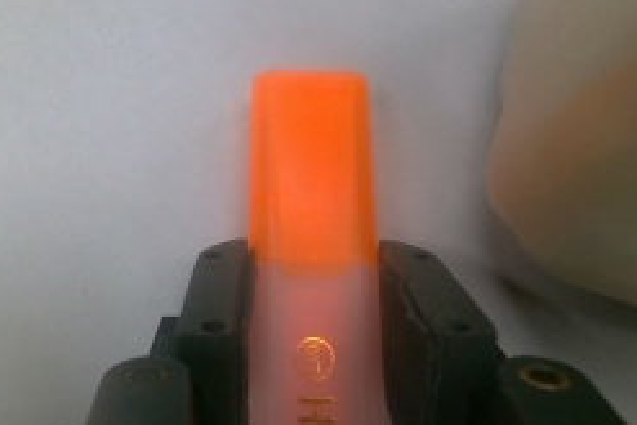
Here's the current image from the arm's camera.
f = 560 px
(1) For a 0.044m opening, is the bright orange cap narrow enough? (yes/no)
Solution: yes
